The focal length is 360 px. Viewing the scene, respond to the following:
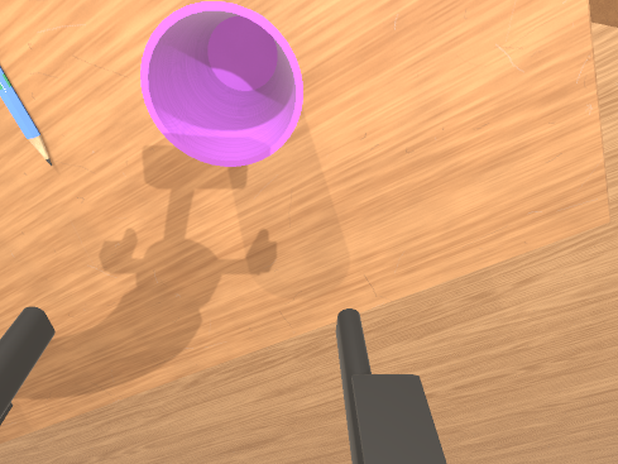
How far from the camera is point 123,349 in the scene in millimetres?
376

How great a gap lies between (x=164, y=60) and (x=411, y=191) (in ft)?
0.62

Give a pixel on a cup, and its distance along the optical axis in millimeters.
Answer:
(221, 84), 211 millimeters

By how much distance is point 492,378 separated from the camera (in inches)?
66.65

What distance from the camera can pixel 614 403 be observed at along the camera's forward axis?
1.85m

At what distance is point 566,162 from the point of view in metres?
0.26

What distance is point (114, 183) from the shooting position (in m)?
0.26

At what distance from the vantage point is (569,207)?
0.29 metres

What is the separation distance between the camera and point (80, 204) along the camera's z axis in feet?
0.87

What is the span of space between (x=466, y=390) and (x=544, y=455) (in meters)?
0.93

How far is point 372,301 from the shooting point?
0.34m

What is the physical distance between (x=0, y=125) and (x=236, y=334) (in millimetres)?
258

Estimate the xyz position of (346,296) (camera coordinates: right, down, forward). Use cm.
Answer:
(3.4, 5.9, 33.7)

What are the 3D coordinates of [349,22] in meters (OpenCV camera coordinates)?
(0.022, -0.118, 0.201)

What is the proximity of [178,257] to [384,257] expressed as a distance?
17.3 cm
